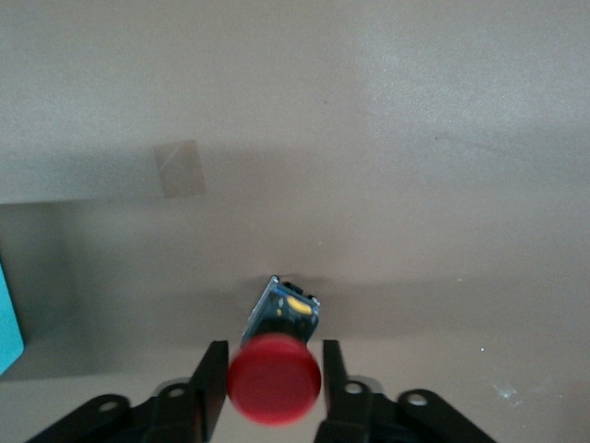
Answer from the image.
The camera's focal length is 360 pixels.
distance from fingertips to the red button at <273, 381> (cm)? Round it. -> 2
